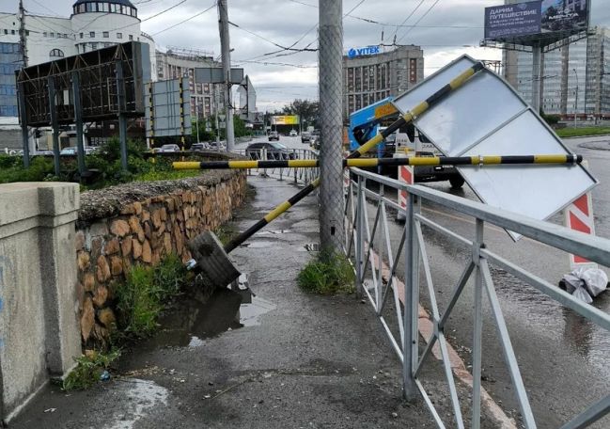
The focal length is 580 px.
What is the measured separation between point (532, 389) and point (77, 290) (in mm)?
3128

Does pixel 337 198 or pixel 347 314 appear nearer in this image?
pixel 347 314

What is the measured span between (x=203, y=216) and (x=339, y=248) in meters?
2.68

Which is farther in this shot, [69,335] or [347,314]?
[347,314]

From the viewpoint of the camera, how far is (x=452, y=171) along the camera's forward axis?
15957 mm

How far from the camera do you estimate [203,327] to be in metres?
5.14

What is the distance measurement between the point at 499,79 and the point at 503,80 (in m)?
0.07

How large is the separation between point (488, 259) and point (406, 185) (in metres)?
1.27

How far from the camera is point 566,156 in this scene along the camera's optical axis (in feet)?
19.2

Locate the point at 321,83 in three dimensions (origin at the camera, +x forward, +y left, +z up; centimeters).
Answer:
(623, -18, 140)

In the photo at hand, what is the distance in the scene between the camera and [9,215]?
3215 millimetres

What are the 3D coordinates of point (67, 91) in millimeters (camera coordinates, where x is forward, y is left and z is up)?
(18013, 7345, 3789)

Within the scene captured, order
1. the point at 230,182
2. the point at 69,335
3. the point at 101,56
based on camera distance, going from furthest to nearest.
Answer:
the point at 101,56, the point at 230,182, the point at 69,335

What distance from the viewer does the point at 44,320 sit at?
3.64 m

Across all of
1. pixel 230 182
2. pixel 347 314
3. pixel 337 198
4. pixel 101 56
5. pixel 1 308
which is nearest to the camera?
pixel 1 308

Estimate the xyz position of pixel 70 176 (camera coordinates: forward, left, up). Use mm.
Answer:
(17417, 6991, 1137)

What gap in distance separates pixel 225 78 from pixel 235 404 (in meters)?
17.6

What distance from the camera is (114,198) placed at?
5.05 metres

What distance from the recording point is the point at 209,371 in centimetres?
410

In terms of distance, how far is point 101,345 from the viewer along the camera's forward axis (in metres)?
4.38

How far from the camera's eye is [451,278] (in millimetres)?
6825

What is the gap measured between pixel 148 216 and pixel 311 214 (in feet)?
22.6

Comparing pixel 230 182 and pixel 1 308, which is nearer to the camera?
pixel 1 308
